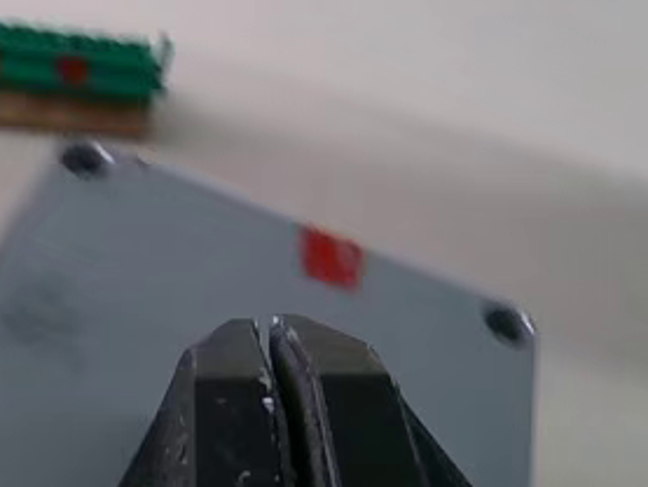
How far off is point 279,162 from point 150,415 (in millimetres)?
140

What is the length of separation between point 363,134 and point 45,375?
0.547 ft

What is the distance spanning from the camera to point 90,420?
0.102 m

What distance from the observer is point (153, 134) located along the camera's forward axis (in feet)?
0.757

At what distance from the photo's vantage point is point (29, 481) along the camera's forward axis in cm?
9.5

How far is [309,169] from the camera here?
0.241 m

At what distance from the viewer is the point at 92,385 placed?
10.6 centimetres

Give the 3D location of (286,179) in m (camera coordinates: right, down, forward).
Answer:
(-0.010, -0.016, 0.236)

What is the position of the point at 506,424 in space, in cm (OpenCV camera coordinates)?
(2.4, 2.5, 13.1)

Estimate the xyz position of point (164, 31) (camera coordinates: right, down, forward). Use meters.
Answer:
(-0.045, -0.060, 0.261)

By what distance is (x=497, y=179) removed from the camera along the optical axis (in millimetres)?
266

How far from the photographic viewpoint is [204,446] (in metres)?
0.070

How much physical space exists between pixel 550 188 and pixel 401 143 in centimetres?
4.5

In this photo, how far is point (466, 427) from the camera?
12.7 centimetres

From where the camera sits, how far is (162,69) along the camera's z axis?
0.227 meters
